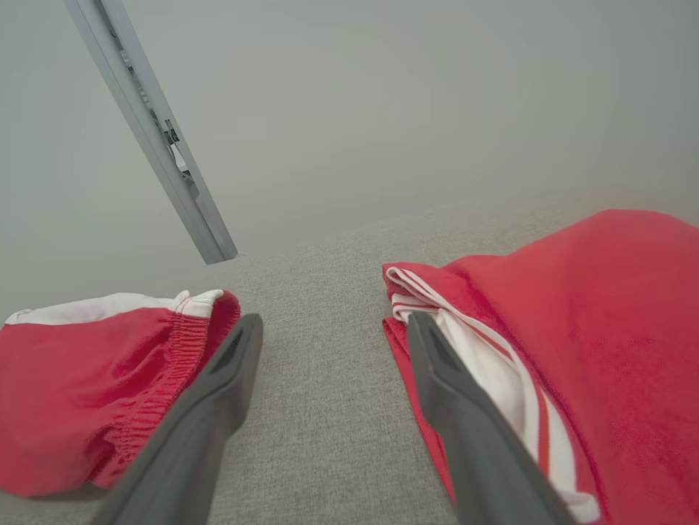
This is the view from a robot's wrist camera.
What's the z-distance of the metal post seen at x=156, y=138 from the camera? about 59.0 centimetres
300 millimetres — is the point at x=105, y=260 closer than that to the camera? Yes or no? no
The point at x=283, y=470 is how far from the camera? about 15.5 centimetres
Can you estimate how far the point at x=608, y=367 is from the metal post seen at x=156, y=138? about 66.3 centimetres
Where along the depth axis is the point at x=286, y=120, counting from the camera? about 58.8 centimetres
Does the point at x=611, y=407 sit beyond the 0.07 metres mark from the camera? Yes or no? yes
